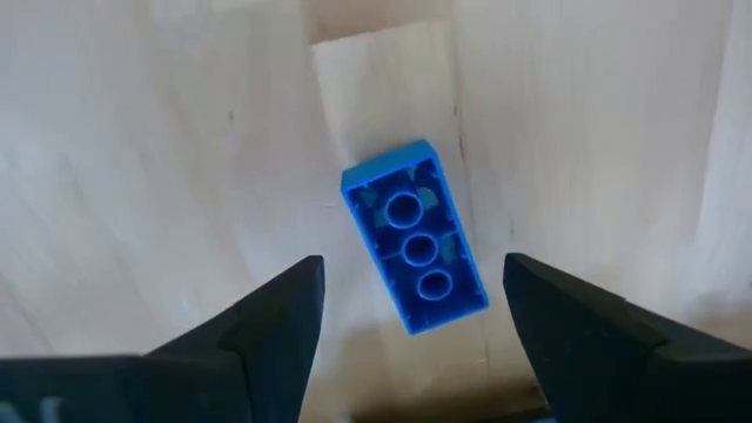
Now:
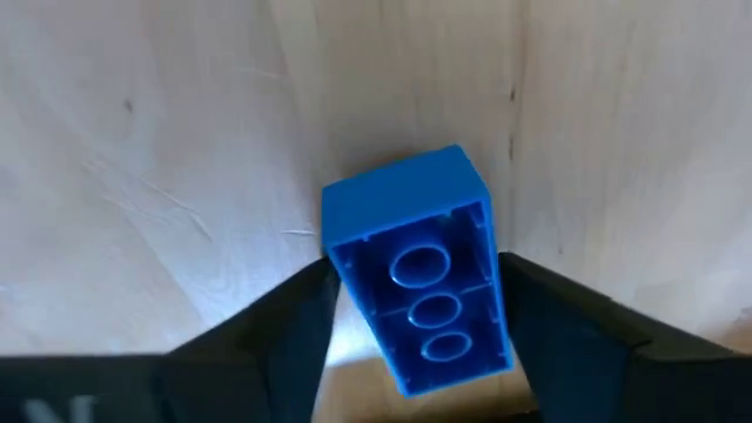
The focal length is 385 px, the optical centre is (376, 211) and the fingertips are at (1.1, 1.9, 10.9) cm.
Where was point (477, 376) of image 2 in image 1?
[461, 316]
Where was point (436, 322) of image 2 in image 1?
[423, 261]
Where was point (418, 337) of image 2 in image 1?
[412, 275]
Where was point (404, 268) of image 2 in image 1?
[394, 213]
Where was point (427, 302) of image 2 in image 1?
[413, 241]
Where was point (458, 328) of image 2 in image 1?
[440, 267]
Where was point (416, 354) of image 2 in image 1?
[413, 292]
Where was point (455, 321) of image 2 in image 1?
[436, 259]
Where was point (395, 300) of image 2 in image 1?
[391, 246]
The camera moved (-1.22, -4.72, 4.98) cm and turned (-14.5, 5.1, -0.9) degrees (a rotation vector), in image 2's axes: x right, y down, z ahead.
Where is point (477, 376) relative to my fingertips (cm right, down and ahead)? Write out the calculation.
Match in image 1: (461, 316)
Lens distortion: small
Corrected for the turn = (461, 316) rotated by (14.5, -5.1, 0.9) degrees = (422, 216)
Disparity in y = 216 − 376 = -160 px
Pixels from centre = 216 − 211 = 5 px
Depth = (focal length × move down − pixels from centre × move ahead) / disparity = (385 × (-4.72) − 5 × 4.98) / (-160) = (-1817.2 − 24.9) / (-160) = -1842.1 / (-160) = 11.5 cm
Right of the camera = (x − centre x) × depth / focal length = (477 − 376) × 11.5 / 385 = 3.0 cm
Down from the camera = (y − centre y) × depth / focal length = (376 − 211) × 11.5 / 385 = 4.9 cm
Offset = (right, down, depth) − fingertips = (3.0, 4.9, 11.5) − (1.1, 1.9, 10.9) = (1.9, 3.0, 0.6) cm
Would closing now pinch that exact spot? no
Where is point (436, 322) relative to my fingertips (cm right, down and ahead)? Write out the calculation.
Match in image 1: (423, 261)
Lens distortion: small
Corrected for the turn = (423, 261) rotated by (14.5, -5.1, 0.9) degrees = (388, 163)
Disparity in y = 163 − 322 = -159 px
Pixels from centre = 163 − 211 = -48 px
Depth = (focal length × move down − pixels from centre × move ahead) / disparity = (385 × (-4.72) − (-48) × 4.98) / (-159) = (-1817.2 − (-239.04)) / (-159) = -1578.16 / (-159) = 9.9 cm
Right of the camera = (x − centre x) × depth / focal length = (436 − 376) × 9.9 / 385 = 1.5 cm
Down from the camera = (y − centre y) × depth / focal length = (322 − 211) × 9.9 / 385 = 2.9 cm
Offset = (right, down, depth) − fingertips = (1.5, 2.9, 9.9) − (1.1, 1.9, 10.9) = (0.4, 1.0, -1.0) cm
Would closing now pinch that exact spot? yes
